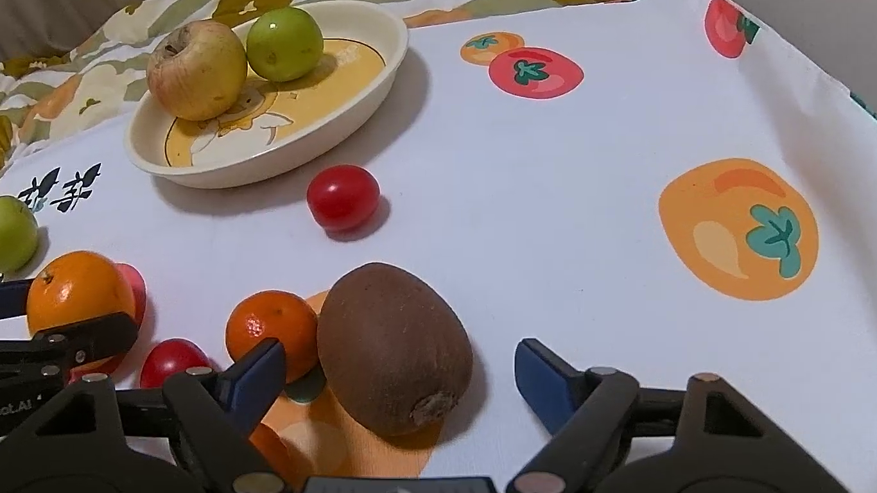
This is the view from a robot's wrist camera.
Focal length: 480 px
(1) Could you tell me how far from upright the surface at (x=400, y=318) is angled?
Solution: 81 deg
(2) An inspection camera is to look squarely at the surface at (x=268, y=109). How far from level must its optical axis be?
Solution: 90 deg
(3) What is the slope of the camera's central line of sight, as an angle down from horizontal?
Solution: 51 deg
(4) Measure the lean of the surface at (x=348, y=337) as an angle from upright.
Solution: 61 deg
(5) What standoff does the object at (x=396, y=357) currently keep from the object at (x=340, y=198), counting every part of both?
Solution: 2.4 inches
